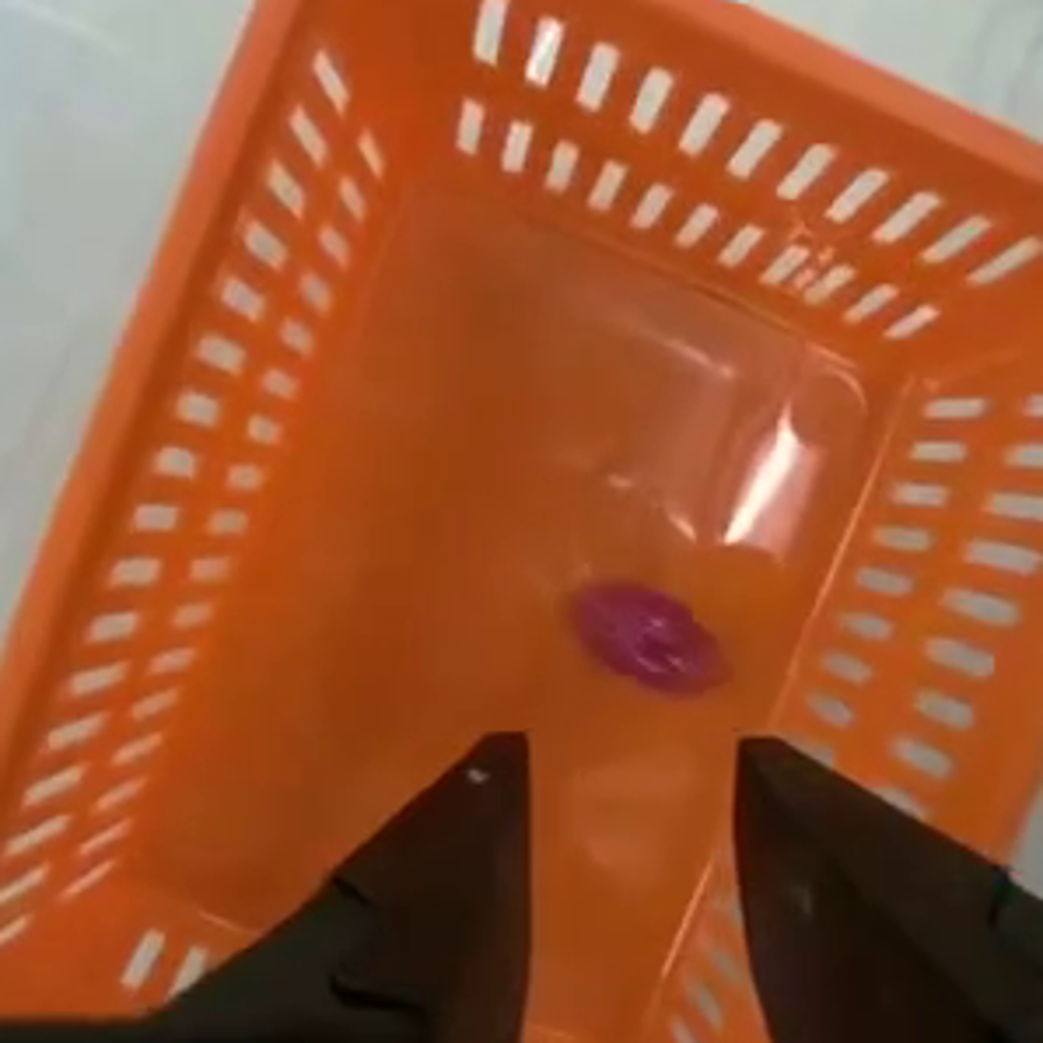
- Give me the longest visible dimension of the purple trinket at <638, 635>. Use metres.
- 0.026 m
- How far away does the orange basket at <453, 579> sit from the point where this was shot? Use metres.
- 0.181 m
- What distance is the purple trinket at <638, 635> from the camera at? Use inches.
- 7.2 in
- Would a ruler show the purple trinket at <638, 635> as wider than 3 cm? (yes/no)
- no
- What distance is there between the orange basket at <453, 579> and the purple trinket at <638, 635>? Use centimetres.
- 3.1 cm
